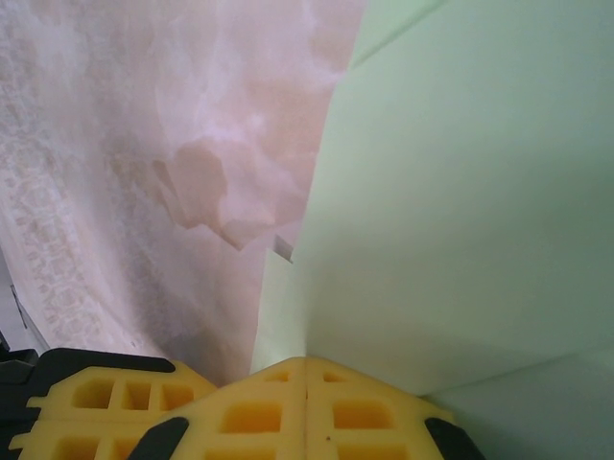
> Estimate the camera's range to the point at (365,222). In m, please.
Roughly 0.066 m.
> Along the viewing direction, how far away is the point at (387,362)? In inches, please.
The point at (387,362) sits about 2.8 in away.
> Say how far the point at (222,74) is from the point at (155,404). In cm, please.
About 9.3 cm, straight-line.
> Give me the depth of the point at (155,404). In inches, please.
Depth: 4.3 in.
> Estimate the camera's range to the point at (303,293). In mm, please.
Around 83 mm.
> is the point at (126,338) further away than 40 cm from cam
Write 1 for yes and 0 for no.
0
